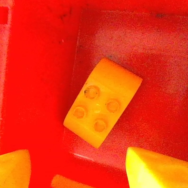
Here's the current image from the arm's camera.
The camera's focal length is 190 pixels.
Is my end effector aligned on the yellow brick at (102, 101) inside 2 inches?
A: Yes
B: No
A
Question for the scene: gripper goes 3.6 inches ahead in its facing direction — is the yellow brick at (102, 101) still beyond it?
A: Yes
B: No
B
